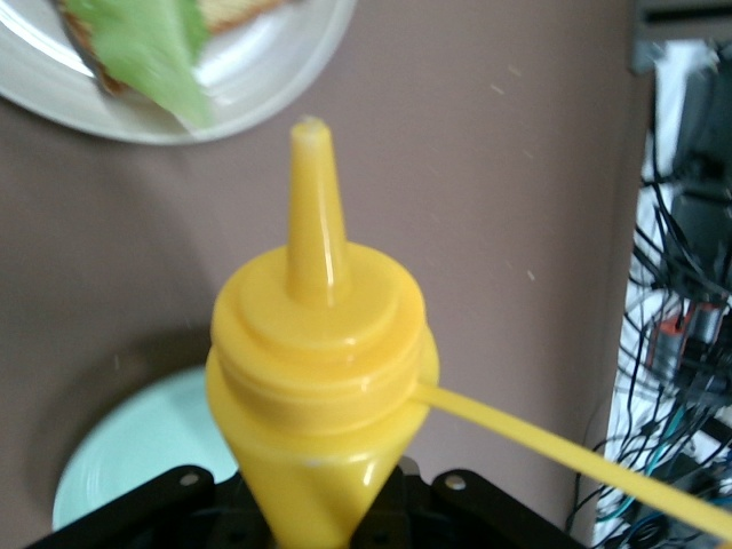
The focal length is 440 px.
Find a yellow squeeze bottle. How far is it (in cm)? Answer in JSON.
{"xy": [324, 349], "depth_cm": 8.4}
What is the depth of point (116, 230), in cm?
24.5
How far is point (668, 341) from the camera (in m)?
0.596
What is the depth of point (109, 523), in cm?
9.6
